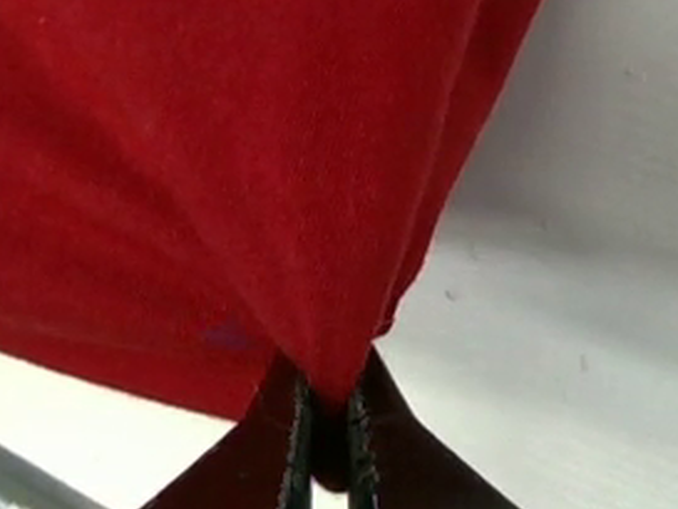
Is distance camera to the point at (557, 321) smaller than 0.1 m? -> No.
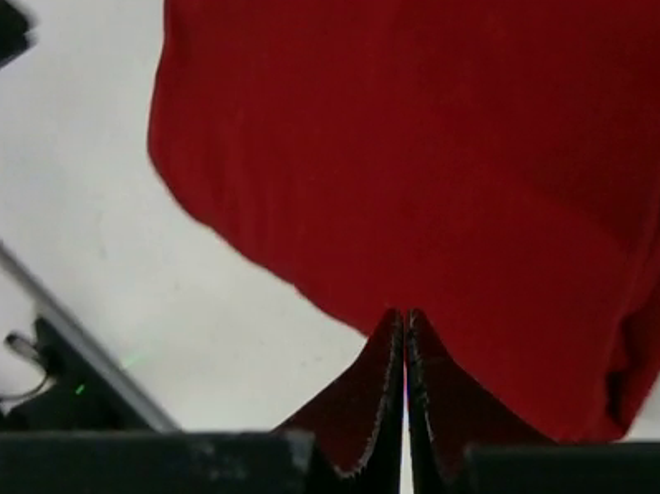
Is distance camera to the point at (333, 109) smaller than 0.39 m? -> Yes.
